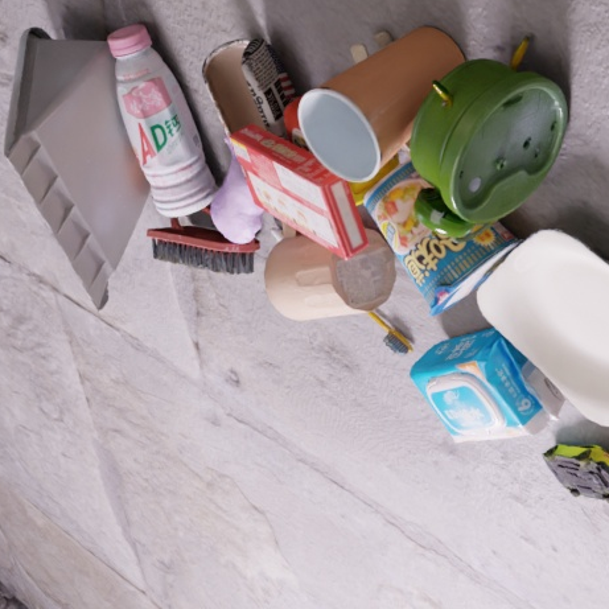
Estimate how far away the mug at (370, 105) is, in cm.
91.5
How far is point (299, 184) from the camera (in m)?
1.00
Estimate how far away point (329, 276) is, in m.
1.10
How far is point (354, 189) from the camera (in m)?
0.99
